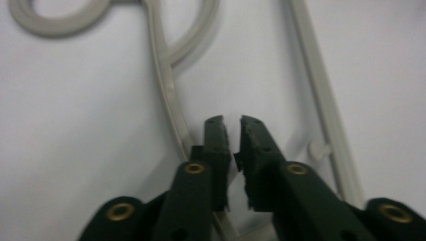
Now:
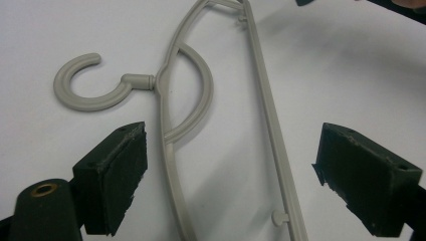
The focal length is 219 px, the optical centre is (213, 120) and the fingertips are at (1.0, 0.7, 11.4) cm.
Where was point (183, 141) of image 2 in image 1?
[186, 64]
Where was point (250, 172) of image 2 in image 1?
[277, 96]
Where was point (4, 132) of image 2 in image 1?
out of view
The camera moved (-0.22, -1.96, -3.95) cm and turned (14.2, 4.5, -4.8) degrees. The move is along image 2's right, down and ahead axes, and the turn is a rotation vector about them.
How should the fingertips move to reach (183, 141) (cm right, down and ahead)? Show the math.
Match in image 1: (186, 64)
Lens distortion: small
With the camera's turn undone = (186, 64) rotated by (-14.2, -4.5, 4.8) degrees = (172, 116)
Parallax in y = 116 - 141 = -25 px
Pixels from centre = 116 - 120 = -4 px
Depth = (focal length · move down - pixels from centre · move ahead) / parallax = (219 · (-1.96) - (-4) · (-3.95)) / (-25) = (-429.24 - 15.8) / (-25) = -445.04 / (-25) = 17.8 cm
Right of the camera = (x - centre x) · depth / focal length = (183 - 213) · 17.8 / 219 = -2.4 cm
Down from the camera = (y - centre y) · depth / focal length = (141 - 120) · 17.8 / 219 = 1.7 cm
From the fingertips = (right, down, depth) - fingertips = (-2.4, 1.7, 17.8) - (1.0, 0.7, 11.4) = (-3.4, 1.0, 6.4) cm
If I closed now, would that point be between the fingertips? no
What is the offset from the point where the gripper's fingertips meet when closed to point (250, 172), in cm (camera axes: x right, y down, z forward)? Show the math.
Match in image 1: (277, 96)
Lens distortion: small
With the camera's turn undone = (277, 96) rotated by (-14.2, -4.5, 4.8) degrees = (258, 155)
Parallax in y = 155 - 172 = -17 px
Pixels from centre = 155 - 120 = 35 px
Depth = (focal length · move down - pixels from centre · move ahead) / parallax = (219 · (-1.96) - 35 · (-3.95)) / (-17) = (-429.24 - (-138.25)) / (-17) = -290.99 / (-17) = 17.1 cm
Right of the camera = (x - centre x) · depth / focal length = (250 - 213) · 17.1 / 219 = 2.9 cm
Down from the camera = (y - centre y) · depth / focal length = (172 - 120) · 17.1 / 219 = 4.1 cm
From the fingertips = (right, down, depth) - fingertips = (2.9, 4.1, 17.1) - (1.0, 0.7, 11.4) = (1.9, 3.4, 5.7) cm
If I closed now, would that point be between the fingertips? no
